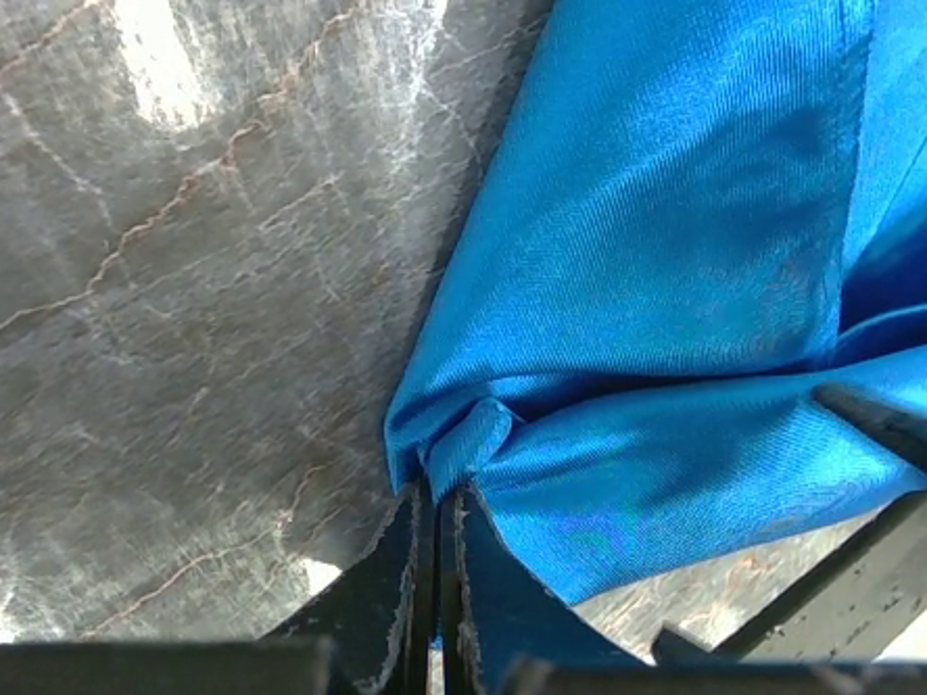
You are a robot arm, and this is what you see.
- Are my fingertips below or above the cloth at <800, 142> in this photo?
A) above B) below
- B
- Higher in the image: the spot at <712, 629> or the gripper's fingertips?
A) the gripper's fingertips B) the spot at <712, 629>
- A
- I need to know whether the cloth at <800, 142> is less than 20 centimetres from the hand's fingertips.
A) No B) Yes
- B
